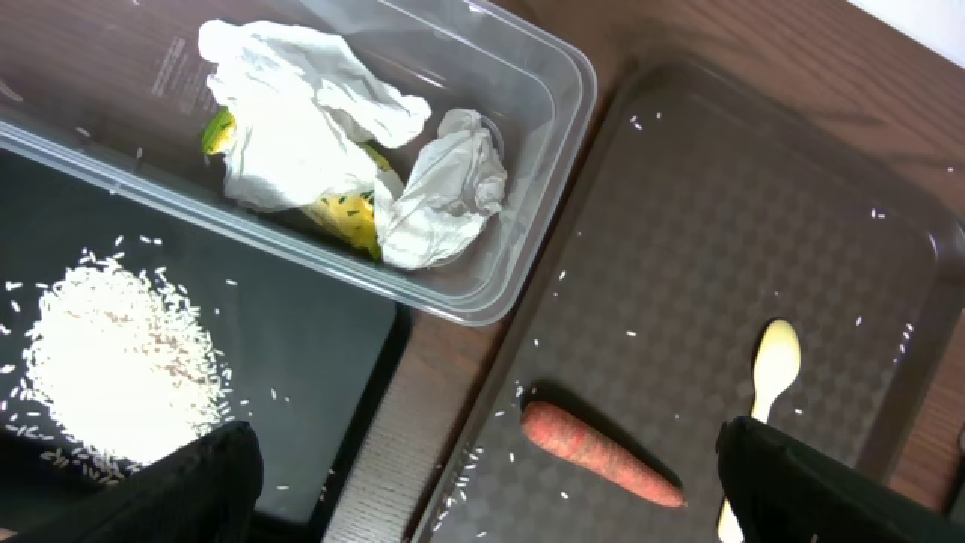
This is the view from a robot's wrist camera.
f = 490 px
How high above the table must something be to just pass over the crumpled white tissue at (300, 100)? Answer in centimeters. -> It reaches 4.9 cm.
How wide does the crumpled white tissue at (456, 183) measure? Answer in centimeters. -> Around 4.9 cm across.
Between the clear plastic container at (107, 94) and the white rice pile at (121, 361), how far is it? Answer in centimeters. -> 15.1 cm or so.
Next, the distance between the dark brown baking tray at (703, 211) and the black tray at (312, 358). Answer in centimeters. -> About 27.0 cm.
